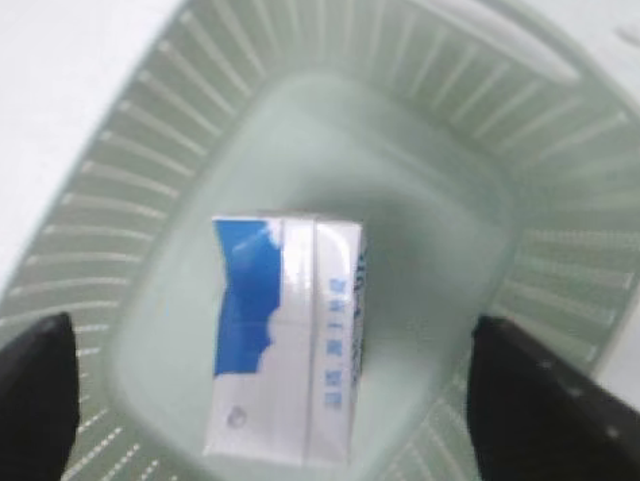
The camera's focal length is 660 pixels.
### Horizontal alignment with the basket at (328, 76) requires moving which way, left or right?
I'd say right.

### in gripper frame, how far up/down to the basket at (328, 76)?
You'd move 22 mm up.

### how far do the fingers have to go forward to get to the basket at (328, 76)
Around 165 mm forward.

